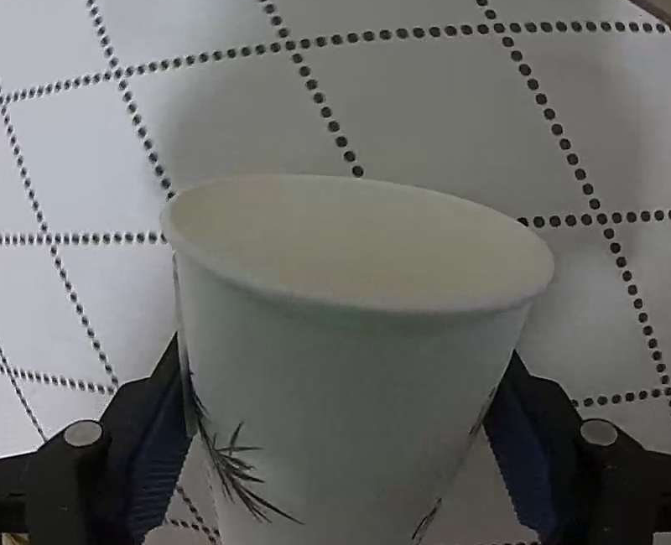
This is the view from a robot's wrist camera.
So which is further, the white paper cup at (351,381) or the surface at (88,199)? It would be the surface at (88,199).
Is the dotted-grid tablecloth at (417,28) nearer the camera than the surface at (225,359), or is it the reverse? Should be the surface at (225,359).
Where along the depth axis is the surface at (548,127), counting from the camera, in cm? 13.2 cm or so.
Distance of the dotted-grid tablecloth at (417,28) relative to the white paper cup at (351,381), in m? I get 0.109 m.
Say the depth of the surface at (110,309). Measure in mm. Its depth is about 170 mm.
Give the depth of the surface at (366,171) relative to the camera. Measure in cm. I'd say 14.5 cm.
